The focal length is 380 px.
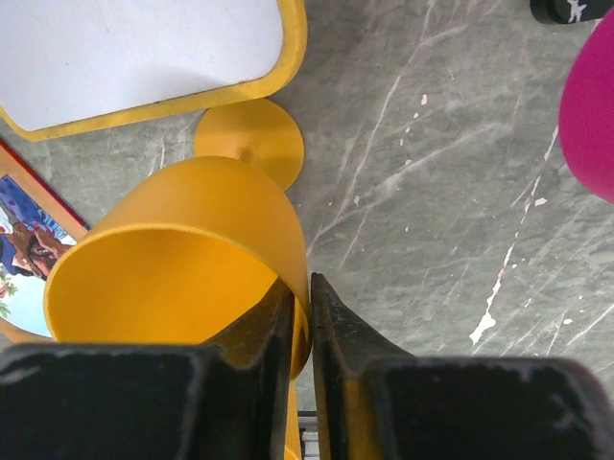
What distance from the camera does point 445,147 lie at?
265mm

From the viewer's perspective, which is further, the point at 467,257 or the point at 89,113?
the point at 467,257

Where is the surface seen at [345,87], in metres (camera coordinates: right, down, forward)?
(0.026, -0.094, 0.243)

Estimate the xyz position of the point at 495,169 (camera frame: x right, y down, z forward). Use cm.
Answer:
(14.0, -4.7, 27.5)

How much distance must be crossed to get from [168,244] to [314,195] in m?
0.14

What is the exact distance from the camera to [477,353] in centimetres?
36.7

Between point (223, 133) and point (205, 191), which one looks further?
point (223, 133)

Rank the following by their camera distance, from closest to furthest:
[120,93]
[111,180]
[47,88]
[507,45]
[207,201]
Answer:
1. [207,201]
2. [120,93]
3. [47,88]
4. [507,45]
5. [111,180]

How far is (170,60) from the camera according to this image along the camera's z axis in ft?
0.43

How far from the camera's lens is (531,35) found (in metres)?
0.23

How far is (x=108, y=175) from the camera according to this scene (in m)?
0.26

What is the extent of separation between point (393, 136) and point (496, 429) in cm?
24.7

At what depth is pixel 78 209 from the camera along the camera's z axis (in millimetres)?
276

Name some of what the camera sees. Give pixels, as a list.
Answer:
- yellow glass (182, 248)

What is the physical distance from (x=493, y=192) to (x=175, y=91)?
24.1 cm

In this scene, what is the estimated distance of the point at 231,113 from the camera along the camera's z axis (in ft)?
0.80

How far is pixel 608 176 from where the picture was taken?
11.9 cm

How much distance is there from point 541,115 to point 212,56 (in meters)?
0.24
